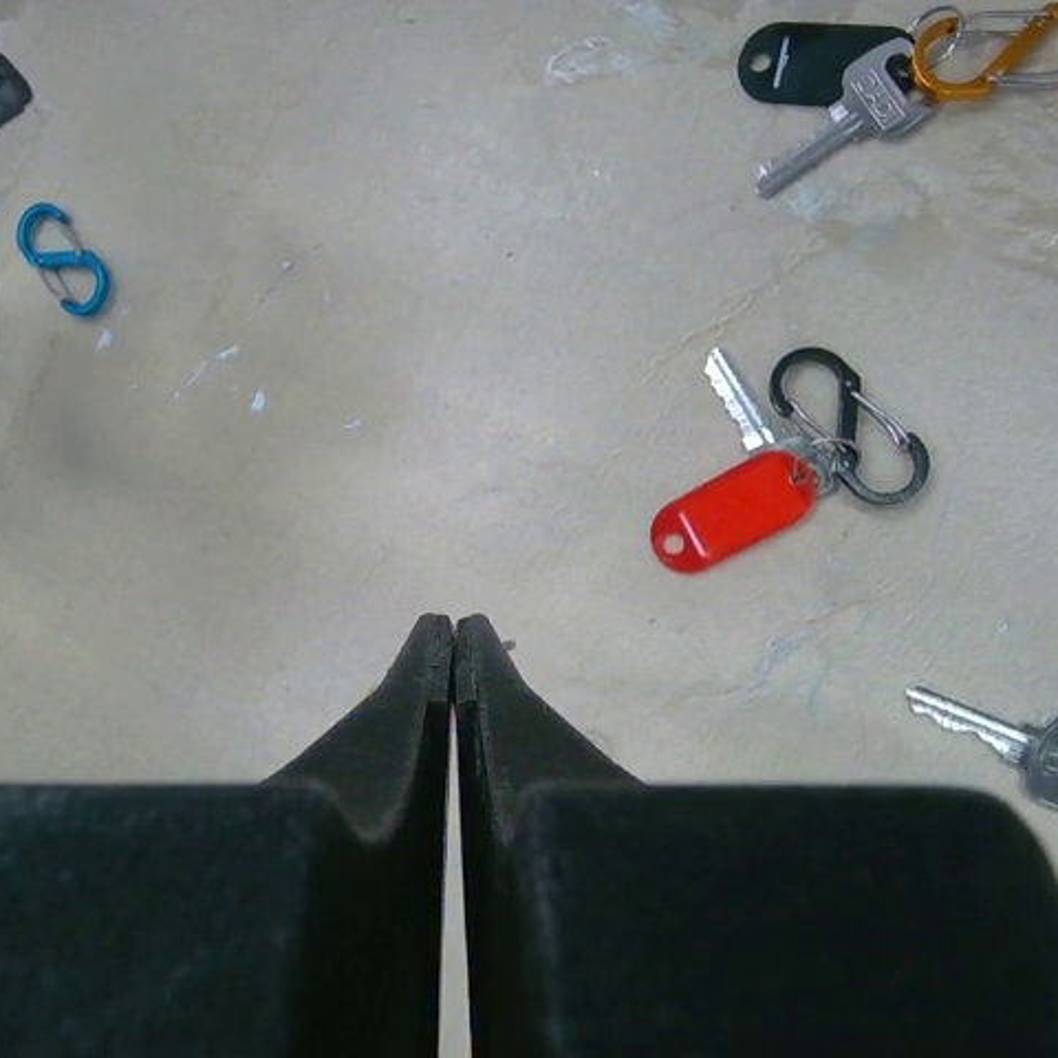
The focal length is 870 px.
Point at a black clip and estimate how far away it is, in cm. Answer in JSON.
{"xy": [849, 402], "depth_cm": 24.0}
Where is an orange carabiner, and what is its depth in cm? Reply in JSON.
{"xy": [933, 89], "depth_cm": 23.0}
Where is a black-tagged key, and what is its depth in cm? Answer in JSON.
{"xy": [790, 60], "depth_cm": 24.7}
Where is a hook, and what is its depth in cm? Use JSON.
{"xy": [51, 263], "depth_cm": 32.5}
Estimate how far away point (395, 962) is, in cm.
5.8
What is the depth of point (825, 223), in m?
0.246
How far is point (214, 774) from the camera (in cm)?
30.3
